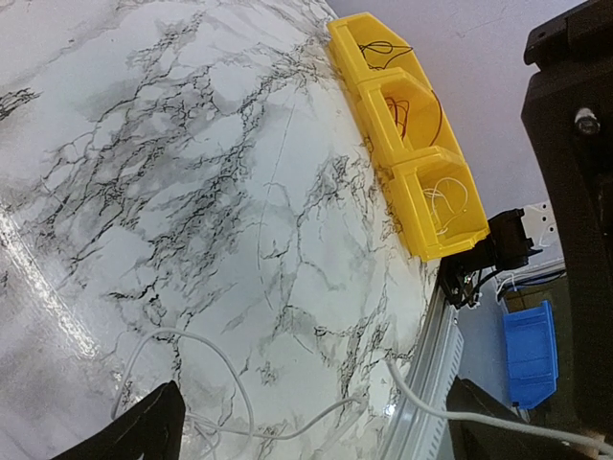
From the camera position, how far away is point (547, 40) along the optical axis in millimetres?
63

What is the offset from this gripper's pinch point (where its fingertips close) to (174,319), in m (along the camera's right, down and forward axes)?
(-0.080, -0.006, 0.077)

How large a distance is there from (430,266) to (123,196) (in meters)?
0.386

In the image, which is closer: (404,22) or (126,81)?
(126,81)

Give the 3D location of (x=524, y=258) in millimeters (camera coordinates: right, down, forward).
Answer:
(314, 32, 409)

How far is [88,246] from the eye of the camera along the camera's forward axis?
0.477 ft

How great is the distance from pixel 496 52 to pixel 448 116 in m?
0.168

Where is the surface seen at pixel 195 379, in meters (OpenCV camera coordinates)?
(-0.067, 0.082, 0.166)

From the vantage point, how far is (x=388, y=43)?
0.458m

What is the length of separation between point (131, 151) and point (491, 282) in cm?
75.0

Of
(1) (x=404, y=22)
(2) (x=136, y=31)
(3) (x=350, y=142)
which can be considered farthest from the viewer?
(1) (x=404, y=22)

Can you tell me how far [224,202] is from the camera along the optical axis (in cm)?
22.1

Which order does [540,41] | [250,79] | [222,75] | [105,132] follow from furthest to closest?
[250,79] → [222,75] → [105,132] → [540,41]

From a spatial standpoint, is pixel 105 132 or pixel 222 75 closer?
pixel 105 132

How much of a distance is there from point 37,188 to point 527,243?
0.535m

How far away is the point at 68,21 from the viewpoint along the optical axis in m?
0.156

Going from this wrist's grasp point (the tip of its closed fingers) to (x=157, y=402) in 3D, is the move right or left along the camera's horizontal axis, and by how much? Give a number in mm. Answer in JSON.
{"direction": "left", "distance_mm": 46}

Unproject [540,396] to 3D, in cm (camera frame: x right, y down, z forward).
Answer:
(50.1, 35.1, 52.9)

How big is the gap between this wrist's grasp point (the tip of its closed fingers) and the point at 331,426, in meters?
0.162

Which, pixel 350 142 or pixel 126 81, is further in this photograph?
pixel 350 142

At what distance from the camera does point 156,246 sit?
0.175 meters

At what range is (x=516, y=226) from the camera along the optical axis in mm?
414

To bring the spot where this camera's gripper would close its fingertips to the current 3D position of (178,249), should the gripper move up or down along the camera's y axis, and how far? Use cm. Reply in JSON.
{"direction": "up", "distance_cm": 4.5}

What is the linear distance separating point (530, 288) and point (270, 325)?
0.749 metres

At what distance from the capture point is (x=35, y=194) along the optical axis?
0.128 metres

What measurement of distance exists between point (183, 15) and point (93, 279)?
25.2 centimetres

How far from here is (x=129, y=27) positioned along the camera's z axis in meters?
0.196
